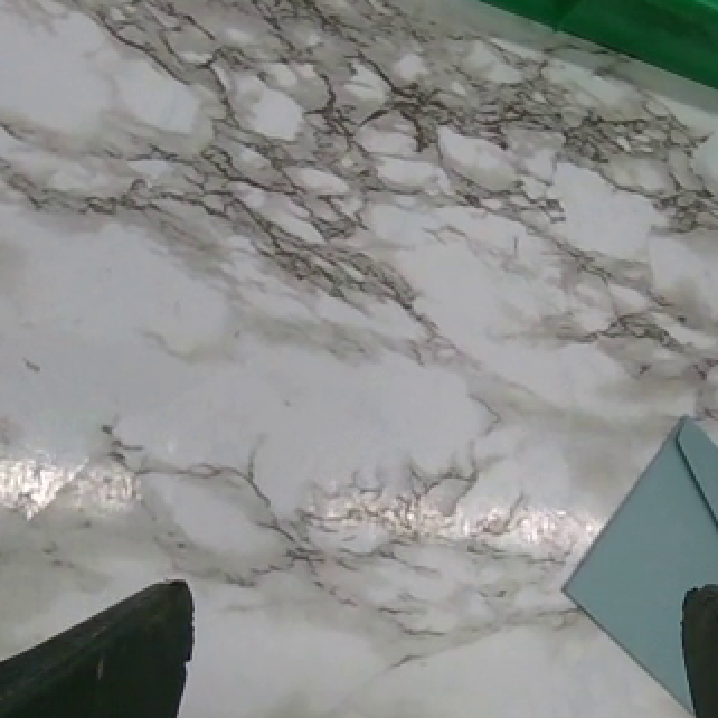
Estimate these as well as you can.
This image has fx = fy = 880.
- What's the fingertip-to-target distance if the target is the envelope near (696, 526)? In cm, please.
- About 29 centimetres straight-line.
